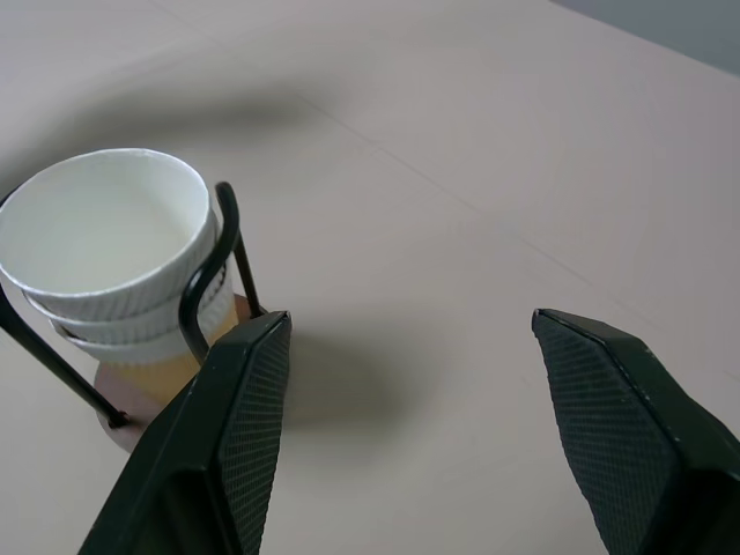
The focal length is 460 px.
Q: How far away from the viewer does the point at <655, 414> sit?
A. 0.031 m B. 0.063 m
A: B. 0.063 m
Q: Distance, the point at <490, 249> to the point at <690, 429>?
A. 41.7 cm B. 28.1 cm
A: B. 28.1 cm
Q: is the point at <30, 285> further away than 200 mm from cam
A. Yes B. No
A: B. No
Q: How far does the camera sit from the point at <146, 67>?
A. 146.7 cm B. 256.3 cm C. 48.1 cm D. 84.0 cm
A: C. 48.1 cm
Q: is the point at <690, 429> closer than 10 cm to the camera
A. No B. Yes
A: B. Yes
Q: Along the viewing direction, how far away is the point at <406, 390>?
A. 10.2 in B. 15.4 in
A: A. 10.2 in
